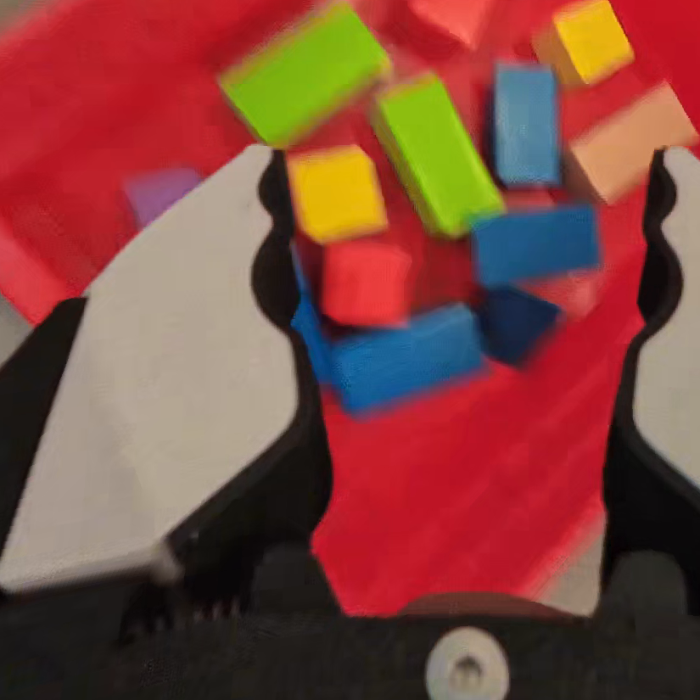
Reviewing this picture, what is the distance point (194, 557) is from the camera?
0.07 metres

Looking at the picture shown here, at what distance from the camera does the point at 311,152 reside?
0.961 feet

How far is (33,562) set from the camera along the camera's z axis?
0.07 meters

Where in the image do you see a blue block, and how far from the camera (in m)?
(534, 247), 0.280 m

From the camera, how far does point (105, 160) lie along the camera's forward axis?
28.4cm

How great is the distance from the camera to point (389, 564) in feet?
0.91

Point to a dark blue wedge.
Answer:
[516,327]

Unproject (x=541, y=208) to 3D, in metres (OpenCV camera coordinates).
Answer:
(0.083, -0.063, 0.277)

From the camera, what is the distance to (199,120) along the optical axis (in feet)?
0.94

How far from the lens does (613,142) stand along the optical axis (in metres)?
0.28

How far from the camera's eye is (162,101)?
0.28 m
